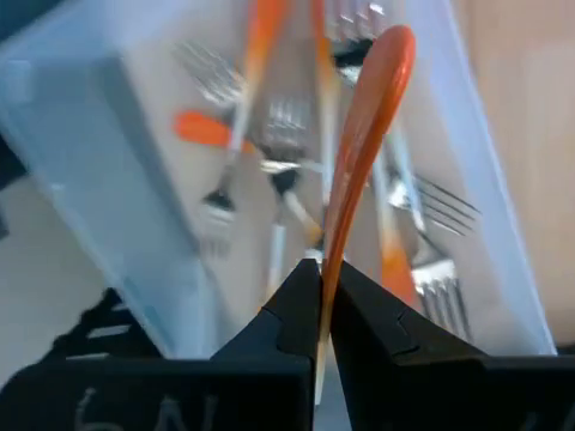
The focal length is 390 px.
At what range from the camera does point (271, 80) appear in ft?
0.691

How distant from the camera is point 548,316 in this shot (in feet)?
0.799

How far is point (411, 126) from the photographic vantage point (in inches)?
8.14

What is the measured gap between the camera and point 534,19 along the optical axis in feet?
0.597

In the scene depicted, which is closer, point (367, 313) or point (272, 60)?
point (367, 313)

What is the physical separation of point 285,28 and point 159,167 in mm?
112

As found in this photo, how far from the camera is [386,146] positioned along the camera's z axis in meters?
0.211

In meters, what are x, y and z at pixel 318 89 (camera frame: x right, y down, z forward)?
(0.016, -0.067, 0.207)

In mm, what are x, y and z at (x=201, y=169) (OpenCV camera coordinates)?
(-52, -28, 240)

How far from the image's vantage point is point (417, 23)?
7.43 inches

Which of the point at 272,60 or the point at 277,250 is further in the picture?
the point at 277,250

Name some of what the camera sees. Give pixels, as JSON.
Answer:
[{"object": "red fork", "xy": [363, 132]}]

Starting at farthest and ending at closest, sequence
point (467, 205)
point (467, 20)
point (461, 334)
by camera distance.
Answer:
point (461, 334)
point (467, 205)
point (467, 20)

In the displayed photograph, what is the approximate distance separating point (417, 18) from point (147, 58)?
14.6cm

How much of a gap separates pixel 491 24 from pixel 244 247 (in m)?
0.185

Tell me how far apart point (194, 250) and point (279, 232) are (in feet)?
0.190

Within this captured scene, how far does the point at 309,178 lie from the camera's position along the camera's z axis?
0.748ft

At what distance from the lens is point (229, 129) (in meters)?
0.227
